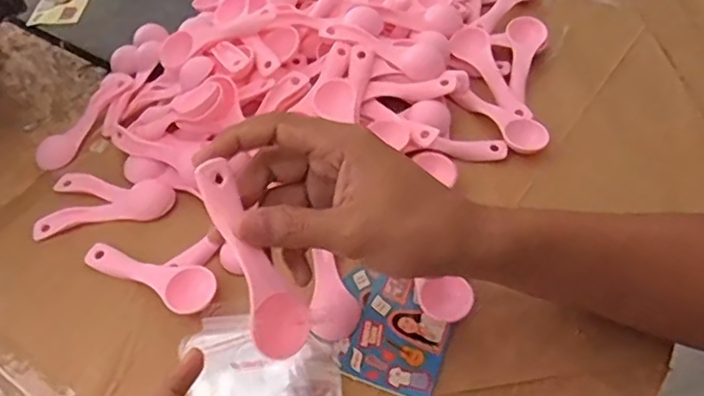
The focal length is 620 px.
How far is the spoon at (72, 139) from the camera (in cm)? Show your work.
Edge pixels: (130, 76), (40, 167)
True size across the view ≈ 11.8 cm
Size in pixels = √((130 − 40)² + (167 − 76)²) = 128 px
Distance from the camera = focal length × true size ÷ size in pixels = 620 × 11.8 ÷ 128 = 57.2 cm
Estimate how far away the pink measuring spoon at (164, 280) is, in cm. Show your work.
Edge pixels: (83, 261), (216, 290)
True size across the view ≈ 9.8 cm
Size in pixels = √((216 − 83)² + (290 − 261)²) = 136 px
Distance from the camera = focal length × true size ÷ size in pixels = 620 × 9.8 ÷ 136 = 44.7 cm
